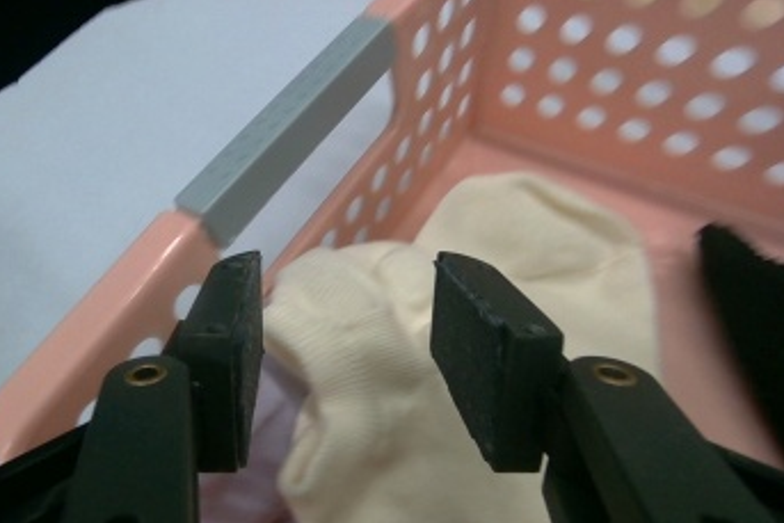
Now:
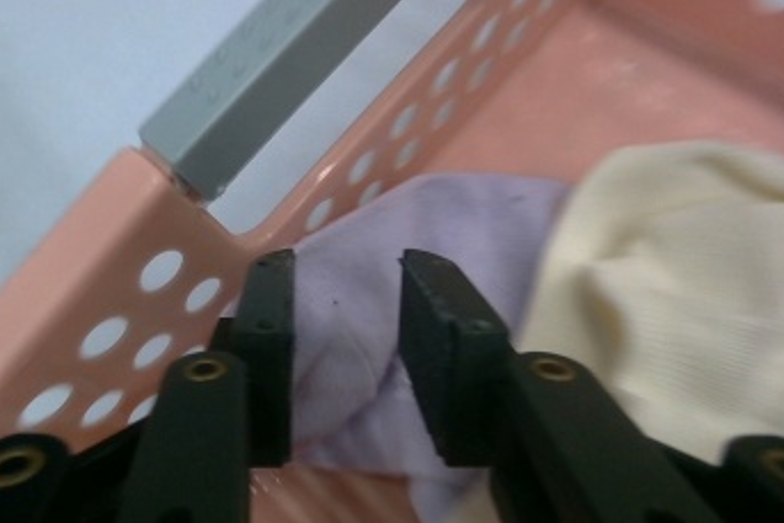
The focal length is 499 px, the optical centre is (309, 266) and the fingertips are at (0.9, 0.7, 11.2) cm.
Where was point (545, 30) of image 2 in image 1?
[447, 154]
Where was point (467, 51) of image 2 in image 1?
[392, 160]
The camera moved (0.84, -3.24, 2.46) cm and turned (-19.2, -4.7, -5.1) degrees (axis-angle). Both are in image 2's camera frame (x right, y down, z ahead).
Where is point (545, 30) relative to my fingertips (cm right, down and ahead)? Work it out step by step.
Same point in image 1: (447, 154)
Lens distortion: small
With the camera's turn undone = (447, 154) rotated by (19.2, 4.7, 5.1) degrees = (536, -33)
Disparity in y = -33 − 30 = -63 px
Pixels from centre = -33 − 266 = -299 px
Depth = (focal length × move down − pixels from centre × move ahead) ÷ disparity = (499 × (-3.24) − (-299) × 2.46) ÷ (-63) = (-1616.76 − (-735.54)) ÷ (-63) = -881.22 ÷ (-63) = 14.0 cm
Right of the camera = (x − centre x) × depth ÷ focal length = (545 − 309) × 14.0 ÷ 499 = 6.6 cm
Down from the camera = (y − centre y) × depth ÷ focal length = (30 − 266) × 14.0 ÷ 499 = -6.6 cm
Offset = (right, down, depth) − fingertips = (6.6, -6.6, 14.0) − (0.9, 0.7, 11.2) = (5.7, -7.3, 2.8) cm
Between the fingers? no
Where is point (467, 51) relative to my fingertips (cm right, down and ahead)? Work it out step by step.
Same point in image 1: (392, 160)
Lens distortion: small
With the camera's turn undone = (392, 160) rotated by (19.2, 4.7, 5.1) degrees = (469, -29)
Disparity in y = -29 − 51 = -80 px
Pixels from centre = -29 − 266 = -295 px
Depth = (focal length × move down − pixels from centre × move ahead) ÷ disparity = (499 × (-3.24) − (-295) × 2.46) ÷ (-80) = (-1616.76 − (-725.7)) ÷ (-80) = -891.06 ÷ (-80) = 11.1 cm
Right of the camera = (x − centre x) × depth ÷ focal length = (467 − 309) × 11.1 ÷ 499 = 3.5 cm
Down from the camera = (y − centre y) × depth ÷ focal length = (51 − 266) × 11.1 ÷ 499 = -4.8 cm
Offset = (right, down, depth) − fingertips = (3.5, -4.8, 11.1) − (0.9, 0.7, 11.2) = (2.6, -5.5, -0.1) cm
Between the fingers? no
